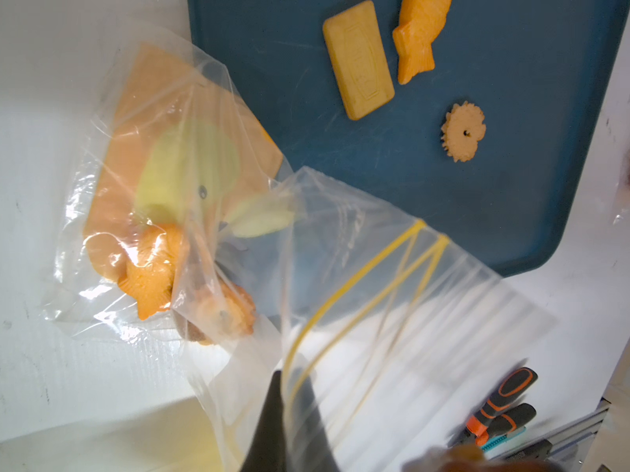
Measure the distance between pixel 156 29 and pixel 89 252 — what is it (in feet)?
0.383

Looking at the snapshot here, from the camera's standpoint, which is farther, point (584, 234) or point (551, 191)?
point (584, 234)

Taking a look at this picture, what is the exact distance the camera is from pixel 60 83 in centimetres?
12.0

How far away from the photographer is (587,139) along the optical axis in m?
0.298

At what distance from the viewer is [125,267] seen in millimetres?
134

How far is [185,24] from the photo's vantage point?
13.5 cm

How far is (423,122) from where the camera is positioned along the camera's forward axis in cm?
21.2

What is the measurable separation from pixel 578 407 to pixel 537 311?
0.335m

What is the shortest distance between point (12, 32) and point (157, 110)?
6.7 cm

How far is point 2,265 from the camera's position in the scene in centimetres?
12.8

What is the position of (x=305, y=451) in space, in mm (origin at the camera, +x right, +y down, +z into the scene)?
(-3, 47, 62)

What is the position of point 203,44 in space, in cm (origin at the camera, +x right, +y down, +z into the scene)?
(-6.1, -9.8, 13.8)

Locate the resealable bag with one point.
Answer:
(385,327)

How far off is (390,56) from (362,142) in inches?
2.18

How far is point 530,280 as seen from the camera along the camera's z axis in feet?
1.142

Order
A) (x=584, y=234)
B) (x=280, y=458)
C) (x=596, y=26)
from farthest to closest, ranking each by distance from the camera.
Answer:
(x=584, y=234) → (x=596, y=26) → (x=280, y=458)

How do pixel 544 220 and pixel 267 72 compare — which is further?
pixel 544 220

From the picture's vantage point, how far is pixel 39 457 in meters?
0.164
